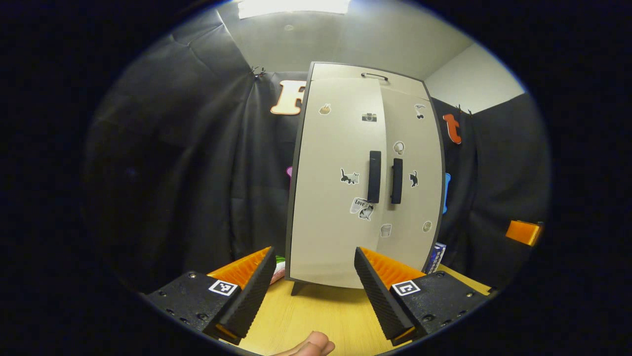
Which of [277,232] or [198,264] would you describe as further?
[277,232]

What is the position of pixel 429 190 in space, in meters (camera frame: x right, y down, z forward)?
(0.379, 0.035, 0.419)

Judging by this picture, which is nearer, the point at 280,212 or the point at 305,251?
the point at 305,251

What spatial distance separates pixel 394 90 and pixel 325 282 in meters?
0.825

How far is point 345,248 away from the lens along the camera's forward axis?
404 mm

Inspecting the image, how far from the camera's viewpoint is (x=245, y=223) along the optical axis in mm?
789

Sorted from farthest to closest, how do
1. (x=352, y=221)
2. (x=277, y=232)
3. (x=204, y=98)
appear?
(x=277, y=232)
(x=204, y=98)
(x=352, y=221)

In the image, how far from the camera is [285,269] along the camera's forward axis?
44.2 centimetres

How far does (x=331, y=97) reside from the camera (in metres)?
0.452

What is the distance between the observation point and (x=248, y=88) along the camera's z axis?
815 millimetres

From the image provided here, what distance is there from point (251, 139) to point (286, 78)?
0.546 meters

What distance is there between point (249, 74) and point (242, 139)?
548 millimetres

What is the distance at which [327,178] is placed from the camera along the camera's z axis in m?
0.439

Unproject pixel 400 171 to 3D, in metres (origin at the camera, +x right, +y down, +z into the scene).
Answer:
(0.241, -0.030, 0.400)

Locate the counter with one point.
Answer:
[316, 312]

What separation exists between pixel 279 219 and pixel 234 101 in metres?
0.817

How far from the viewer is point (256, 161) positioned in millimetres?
843

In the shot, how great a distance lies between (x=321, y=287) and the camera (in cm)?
52.6
